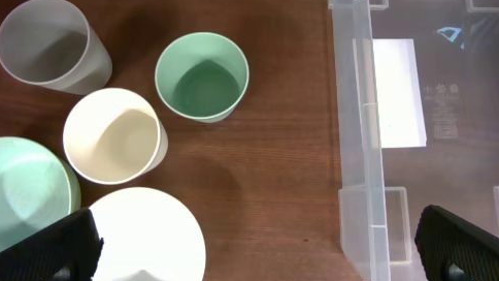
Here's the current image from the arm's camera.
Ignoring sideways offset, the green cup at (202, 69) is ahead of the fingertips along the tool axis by 26.7 centimetres.
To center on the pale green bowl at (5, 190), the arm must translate left.
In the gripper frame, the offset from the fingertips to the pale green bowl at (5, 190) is 25.4 centimetres to the left, 14.6 centimetres down and 18.7 centimetres forward.
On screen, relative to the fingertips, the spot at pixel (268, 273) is lower.
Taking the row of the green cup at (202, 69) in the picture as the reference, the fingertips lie below it.
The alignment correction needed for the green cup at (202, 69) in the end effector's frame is 6.3 centimetres to the left and 4.9 centimetres down.
